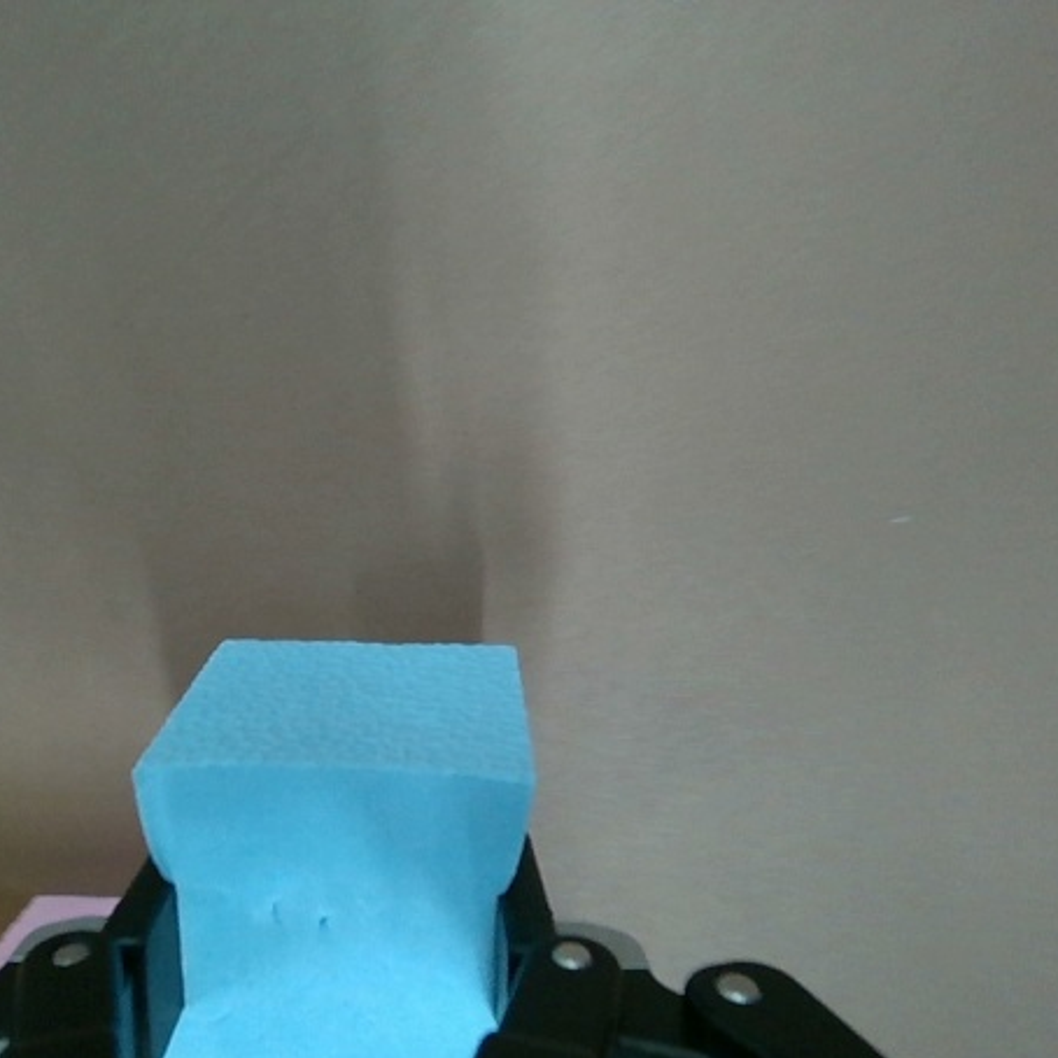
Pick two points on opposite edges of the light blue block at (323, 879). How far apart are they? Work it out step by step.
Physical size ≈ 5.1 cm
Edge pixels: (168, 876), (506, 884)
Apparent size = √((506 − 168)² + (884 − 876)²) = 338 px
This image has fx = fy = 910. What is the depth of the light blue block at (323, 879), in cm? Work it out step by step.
Distance from the camera = focal length × physical size ÷ apparent size = 910 × 5.1 ÷ 338 = 13.7 cm
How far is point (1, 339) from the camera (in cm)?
19.8
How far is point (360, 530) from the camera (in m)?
0.202
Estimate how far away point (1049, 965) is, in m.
0.212
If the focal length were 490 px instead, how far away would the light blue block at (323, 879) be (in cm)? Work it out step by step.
Distance from the camera = focal length × physical size ÷ apparent size = 490 × 5.1 ÷ 338 = 7.4 cm
